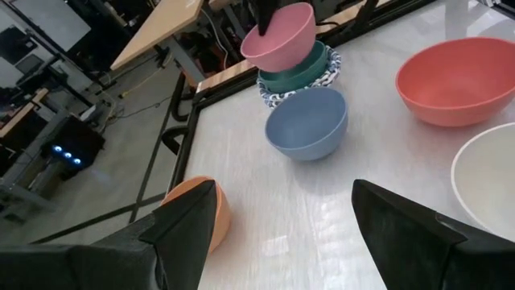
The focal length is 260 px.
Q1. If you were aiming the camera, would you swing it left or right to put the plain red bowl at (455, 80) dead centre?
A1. right

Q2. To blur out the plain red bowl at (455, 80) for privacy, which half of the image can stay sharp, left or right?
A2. left

